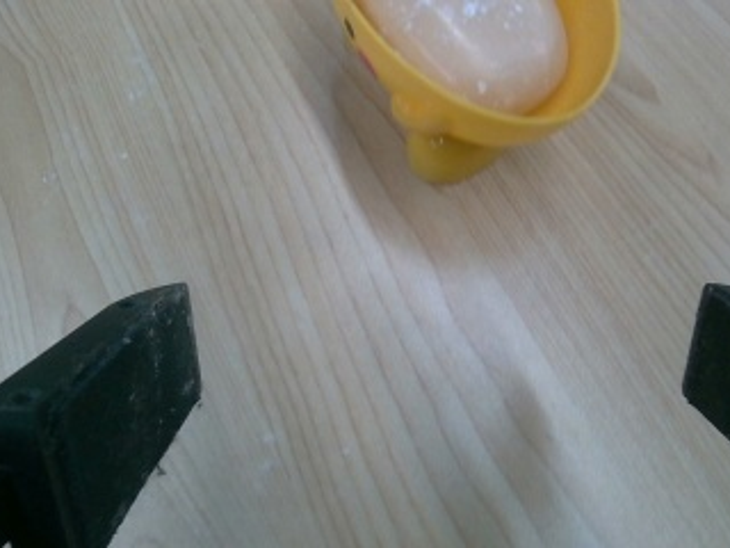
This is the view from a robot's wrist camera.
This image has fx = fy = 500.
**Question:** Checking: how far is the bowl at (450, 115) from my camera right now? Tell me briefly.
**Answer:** 132 mm from the camera.

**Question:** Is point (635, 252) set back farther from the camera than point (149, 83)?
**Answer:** No.

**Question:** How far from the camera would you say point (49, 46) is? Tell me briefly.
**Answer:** Looks like 209 mm.

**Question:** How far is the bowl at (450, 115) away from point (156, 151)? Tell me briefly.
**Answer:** approx 115 mm

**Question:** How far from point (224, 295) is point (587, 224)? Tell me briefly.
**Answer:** Straight line: 126 mm.

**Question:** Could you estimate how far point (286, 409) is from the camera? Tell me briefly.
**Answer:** Its depth is about 154 mm.

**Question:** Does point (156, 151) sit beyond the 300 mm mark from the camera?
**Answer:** No.

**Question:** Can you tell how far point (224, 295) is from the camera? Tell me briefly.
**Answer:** 168 mm or so.

